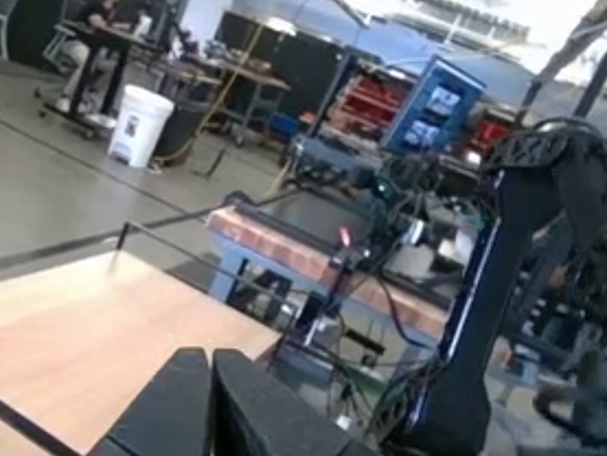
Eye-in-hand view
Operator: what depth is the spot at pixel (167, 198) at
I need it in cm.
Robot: Maybe 486.4 centimeters.
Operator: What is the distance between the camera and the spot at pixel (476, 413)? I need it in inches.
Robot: Looks like 27.6 inches.
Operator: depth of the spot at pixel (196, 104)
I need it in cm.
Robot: 509.7 centimeters.
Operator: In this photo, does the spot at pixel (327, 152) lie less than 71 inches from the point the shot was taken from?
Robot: No
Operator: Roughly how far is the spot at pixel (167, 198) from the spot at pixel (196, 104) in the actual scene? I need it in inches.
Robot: My estimate is 29.2 inches.
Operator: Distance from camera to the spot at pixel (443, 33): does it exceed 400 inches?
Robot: No
